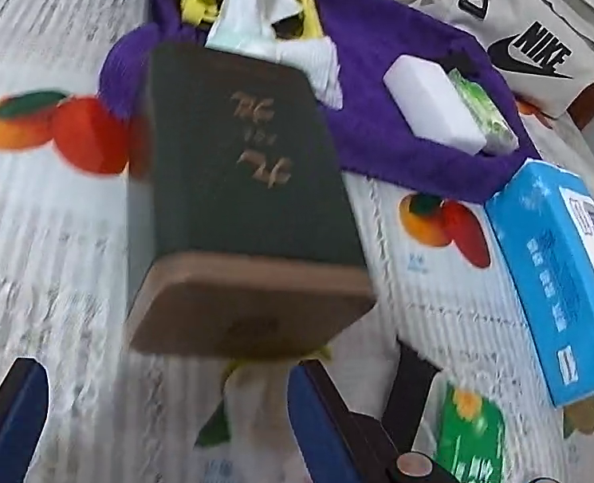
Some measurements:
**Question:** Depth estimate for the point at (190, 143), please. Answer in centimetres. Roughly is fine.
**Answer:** 17 cm

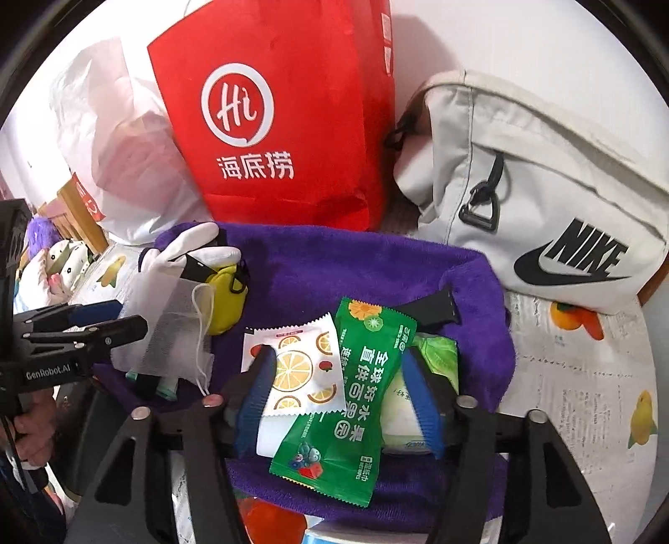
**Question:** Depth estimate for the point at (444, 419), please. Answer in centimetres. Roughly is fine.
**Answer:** 7 cm

